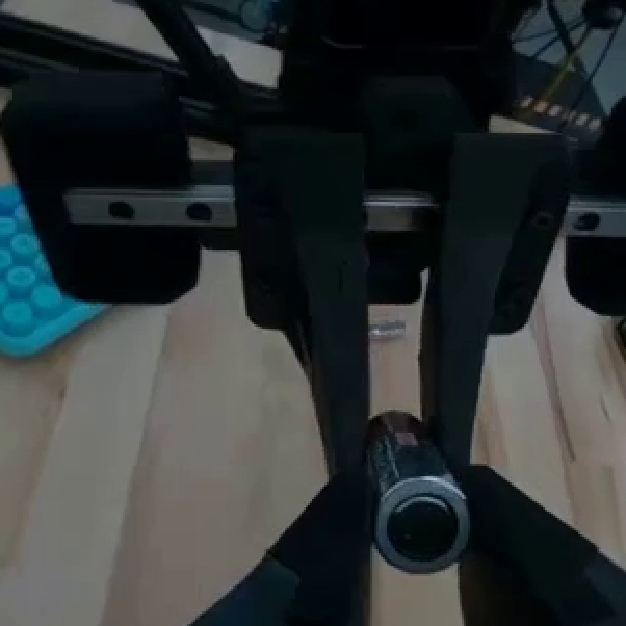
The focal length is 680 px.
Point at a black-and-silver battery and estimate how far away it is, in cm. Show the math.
Position in the image: (423, 523)
Edges: (376, 495), (457, 487)
Size in the image = sqrt((457 - 376)**2 + (495 - 487)**2) = 81 px
Real size ~ 1.1 cm
Distance from the camera = focal length * real size / size in the image = 680 * 1.1 / 81 = 9.2 cm
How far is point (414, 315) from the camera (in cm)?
50.4
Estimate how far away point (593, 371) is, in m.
0.53
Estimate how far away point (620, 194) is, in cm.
17.3
